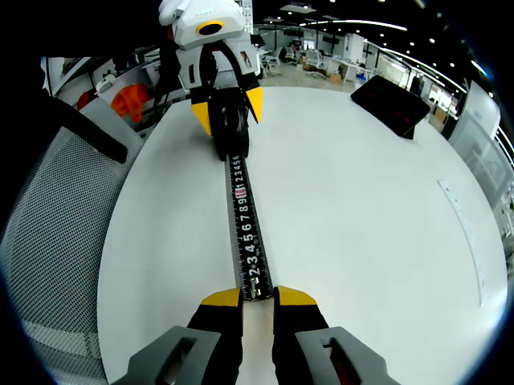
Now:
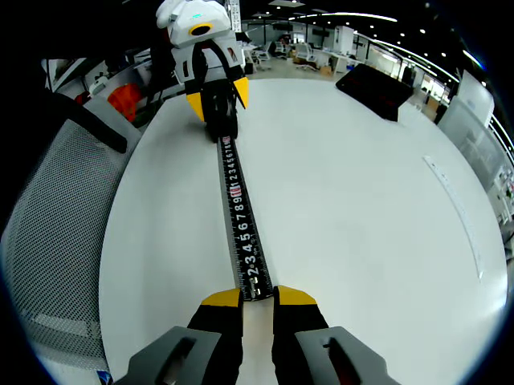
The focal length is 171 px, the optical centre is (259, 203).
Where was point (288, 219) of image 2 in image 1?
[301, 258]
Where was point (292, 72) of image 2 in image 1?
[302, 79]
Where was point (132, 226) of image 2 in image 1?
[130, 250]
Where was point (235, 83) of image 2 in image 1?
[248, 93]
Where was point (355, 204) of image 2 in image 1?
[371, 239]
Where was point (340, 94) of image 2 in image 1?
[354, 107]
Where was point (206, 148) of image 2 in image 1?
[213, 163]
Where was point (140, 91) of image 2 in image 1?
[148, 92]
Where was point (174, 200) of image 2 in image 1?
[175, 226]
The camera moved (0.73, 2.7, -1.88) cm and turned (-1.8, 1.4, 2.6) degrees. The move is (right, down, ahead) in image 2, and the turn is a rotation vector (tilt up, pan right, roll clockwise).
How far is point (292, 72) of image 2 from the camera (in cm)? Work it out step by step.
Match in image 1: (302, 79)
Lens distortion: too large to triangulate
Depth ≈ 271.9 cm
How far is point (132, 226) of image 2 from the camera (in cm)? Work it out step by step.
Match in image 1: (130, 250)
Lens distortion: too large to triangulate
Depth ≈ 16.3 cm
